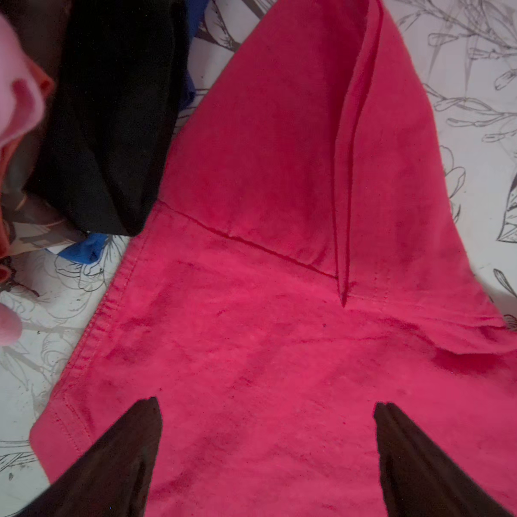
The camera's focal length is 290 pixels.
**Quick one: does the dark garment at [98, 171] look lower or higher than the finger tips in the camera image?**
higher

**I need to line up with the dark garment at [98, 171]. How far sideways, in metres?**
0.075 left

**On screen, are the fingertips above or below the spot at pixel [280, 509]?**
above

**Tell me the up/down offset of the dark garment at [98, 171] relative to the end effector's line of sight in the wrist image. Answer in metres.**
0.060 up

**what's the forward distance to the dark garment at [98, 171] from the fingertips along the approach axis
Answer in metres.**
0.068

